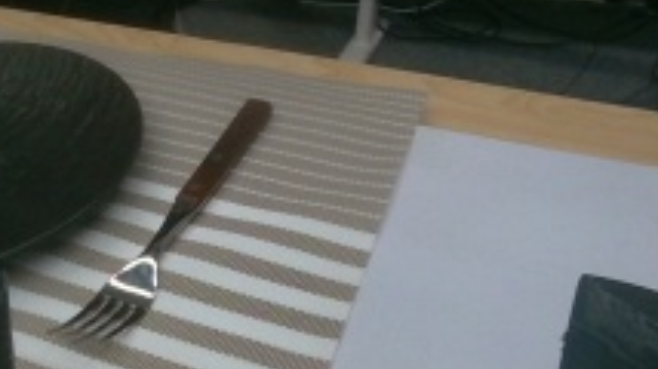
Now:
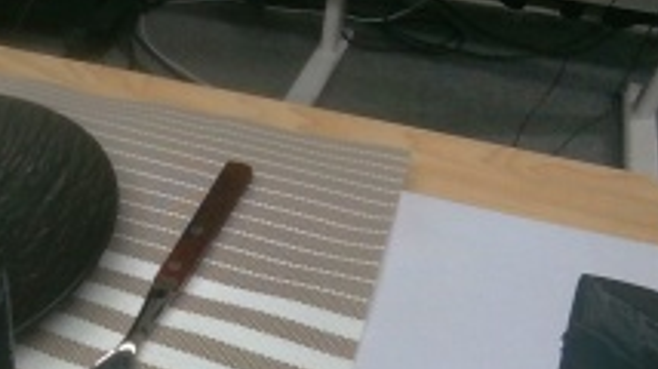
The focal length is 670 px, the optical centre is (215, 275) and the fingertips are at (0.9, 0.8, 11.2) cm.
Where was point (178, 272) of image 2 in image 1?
[198, 193]
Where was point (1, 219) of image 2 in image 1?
[35, 151]
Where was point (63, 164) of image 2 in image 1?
[91, 102]
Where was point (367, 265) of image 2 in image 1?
[380, 188]
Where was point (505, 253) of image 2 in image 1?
[519, 178]
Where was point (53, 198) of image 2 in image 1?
[82, 132]
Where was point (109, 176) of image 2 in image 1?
[134, 112]
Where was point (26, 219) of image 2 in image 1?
[57, 150]
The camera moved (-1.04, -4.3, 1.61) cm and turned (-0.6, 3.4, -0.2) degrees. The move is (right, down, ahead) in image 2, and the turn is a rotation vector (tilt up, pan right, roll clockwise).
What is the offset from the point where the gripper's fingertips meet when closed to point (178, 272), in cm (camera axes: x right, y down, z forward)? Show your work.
Same point in image 1: (198, 193)
Lens distortion: small
Corrected for the turn = (198, 193) rotated by (0.6, -3.4, 0.2) degrees = (158, 185)
Shift in y = 185 - 272 = -87 px
Pixels from centre = 185 - 275 = -90 px
Depth = (focal length · move down - pixels from centre · move ahead) / shift = (670 · (-4.3) - (-90) · 1.61) / (-87) = (-2881 - (-144.9)) / (-87) = -2736.1 / (-87) = 31.4 cm
Right of the camera = (x - centre x) · depth / focal length = (178 - 215) · 31.4 / 670 = -1.7 cm
Down from the camera = (y - centre y) · depth / focal length = (272 - 275) · 31.4 / 670 = -0.1 cm
From the fingertips = (right, down, depth) - fingertips = (-1.7, -0.1, 31.4) - (0.9, 0.8, 11.2) = (-2.6, -0.9, 20.2) cm
Between the fingers? no
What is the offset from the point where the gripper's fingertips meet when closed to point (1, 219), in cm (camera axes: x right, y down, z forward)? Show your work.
Same point in image 1: (35, 151)
Lens distortion: small
Corrected for the turn = (35, 151) rotated by (0.6, -3.4, 0.2) degrees = (-8, 141)
Shift in y = 141 - 219 = -78 px
Pixels from centre = 141 - 275 = -134 px
Depth = (focal length · move down - pixels from centre · move ahead) / shift = (670 · (-4.3) - (-134) · 1.61) / (-78) = (-2881 - (-215.74)) / (-78) = -2665.26 / (-78) = 34.2 cm
Right of the camera = (x - centre x) · depth / focal length = (1 - 215) · 34.2 / 670 = -10.9 cm
Down from the camera = (y - centre y) · depth / focal length = (219 - 275) · 34.2 / 670 = -2.9 cm
From the fingertips = (right, down, depth) - fingertips = (-10.9, -2.9, 34.2) - (0.9, 0.8, 11.2) = (-11.8, -3.7, 23.0) cm
Between the fingers? no
